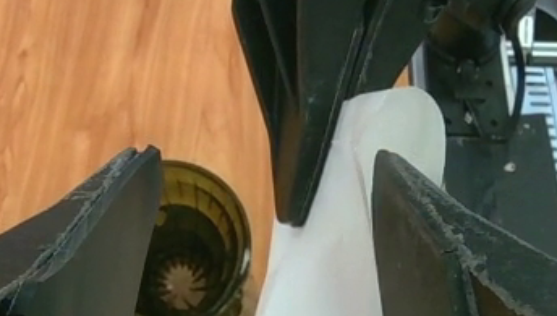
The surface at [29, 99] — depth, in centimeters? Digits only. 64.5
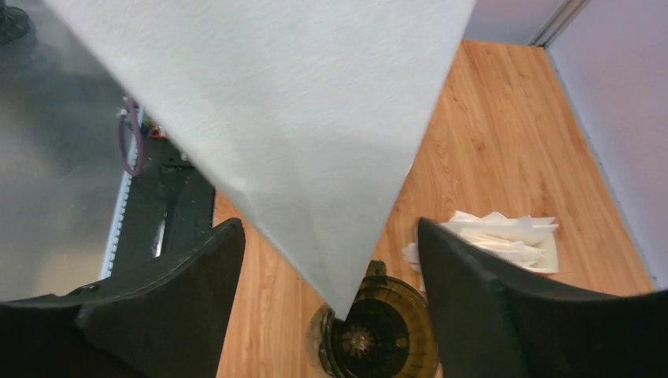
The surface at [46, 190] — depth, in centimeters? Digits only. 46.2
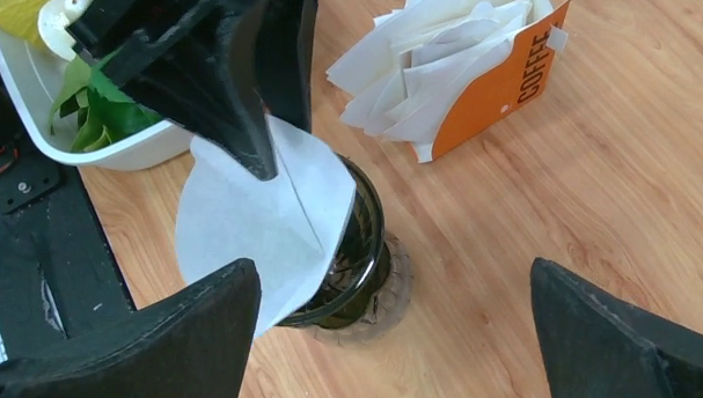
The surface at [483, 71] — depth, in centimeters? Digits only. 38.3
